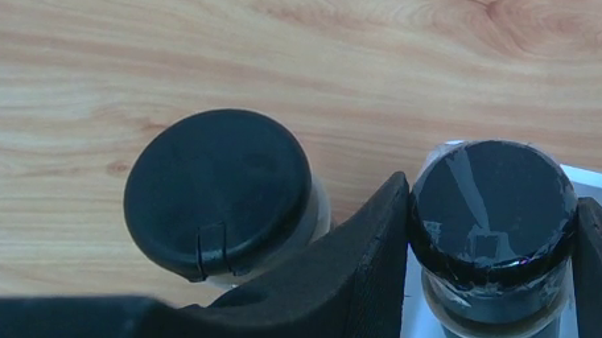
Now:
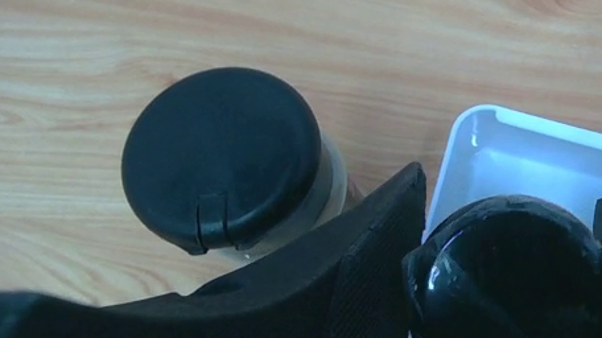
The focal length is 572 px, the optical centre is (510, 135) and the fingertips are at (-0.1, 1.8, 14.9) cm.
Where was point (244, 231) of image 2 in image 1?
[242, 258]
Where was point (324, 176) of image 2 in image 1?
[312, 206]
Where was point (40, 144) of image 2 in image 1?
[11, 190]
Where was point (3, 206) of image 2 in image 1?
out of view
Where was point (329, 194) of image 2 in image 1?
[316, 224]
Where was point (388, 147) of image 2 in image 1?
[363, 183]
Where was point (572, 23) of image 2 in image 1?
[533, 64]
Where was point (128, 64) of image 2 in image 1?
[105, 109]
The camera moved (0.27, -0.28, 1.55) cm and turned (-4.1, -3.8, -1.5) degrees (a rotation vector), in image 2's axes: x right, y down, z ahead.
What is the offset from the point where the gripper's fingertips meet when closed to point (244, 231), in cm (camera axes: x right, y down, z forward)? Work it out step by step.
In image 1: (242, 258)
Lens distortion: small
Corrected for the turn = (242, 258) rotated by (4.1, 3.8, 1.5) degrees = (287, 207)
Parallax in x = 287 - 244 = 43 px
Pixels from centre = 287 - 510 = -223 px
Depth = (focal length * move right - pixels from centre * move ahead) / parallax = (572 * 0.27 - (-223) * 1.55) / 43 = (154.44 - (-345.65)) / 43 = 500.09 / 43 = 11.6 cm
Right of the camera = (x - centre x) * depth / focal length = (244 - 510) * 11.6 / 572 = -5.4 cm
Down from the camera = (y - centre y) * depth / focal length = (231 - 135) * 11.6 / 572 = 1.9 cm
Offset = (right, down, depth) - fingertips = (-5.4, 1.9, 11.6) - (-0.1, 1.8, 14.9) = (-5.3, 0.1, -3.3) cm
Between the fingers? no
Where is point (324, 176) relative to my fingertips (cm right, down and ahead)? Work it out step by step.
In image 1: (312, 206)
Lens distortion: small
Corrected for the turn = (312, 206) rotated by (4.1, 3.8, 1.5) degrees = (353, 159)
Parallax in x = 353 - 324 = 29 px
Pixels from centre = 353 - 510 = -157 px
Depth = (focal length * move right - pixels from centre * move ahead) / parallax = (572 * 0.27 - (-157) * 1.55) / 29 = (154.44 - (-243.35)) / 29 = 397.79 / 29 = 13.7 cm
Right of the camera = (x - centre x) * depth / focal length = (324 - 510) * 13.7 / 572 = -4.5 cm
Down from the camera = (y - centre y) * depth / focal length = (176 - 135) * 13.7 / 572 = 1.0 cm
Offset = (right, down, depth) - fingertips = (-4.5, 1.0, 13.7) - (-0.1, 1.8, 14.9) = (-4.4, -0.8, -1.2) cm
Between the fingers? maybe
